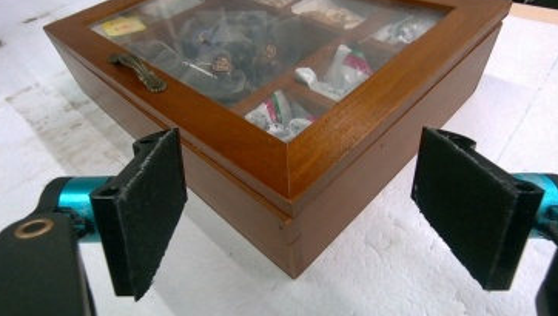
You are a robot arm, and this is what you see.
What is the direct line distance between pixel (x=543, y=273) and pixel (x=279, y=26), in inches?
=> 8.0 inches
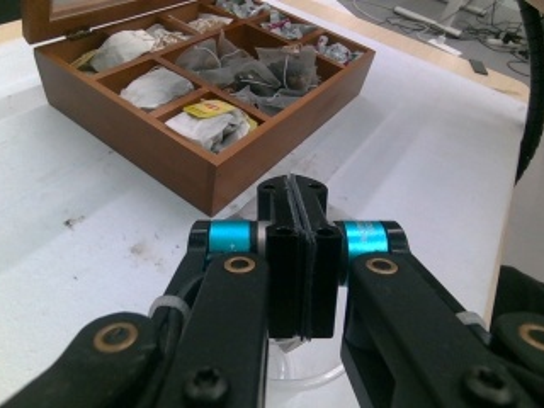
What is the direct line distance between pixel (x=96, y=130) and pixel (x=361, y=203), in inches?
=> 8.8 inches
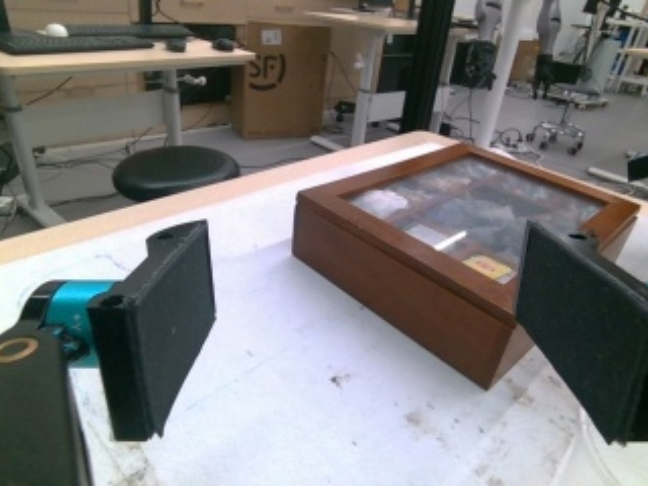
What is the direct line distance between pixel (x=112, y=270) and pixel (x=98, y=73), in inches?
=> 43.1 inches
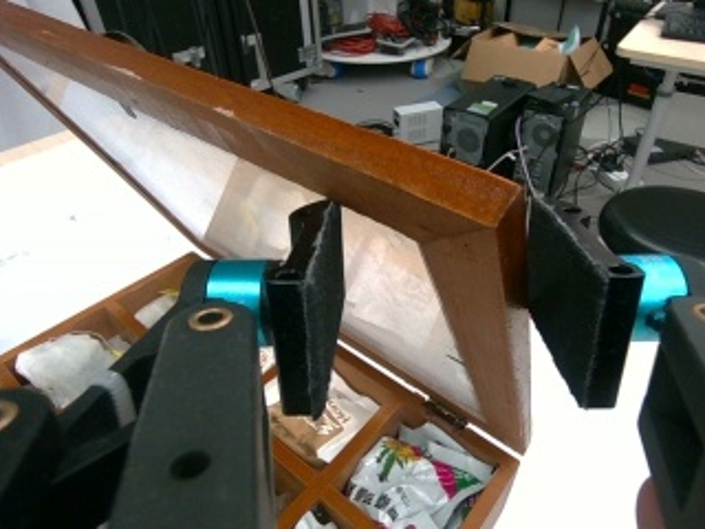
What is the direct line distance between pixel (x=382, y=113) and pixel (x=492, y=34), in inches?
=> 29.9 inches
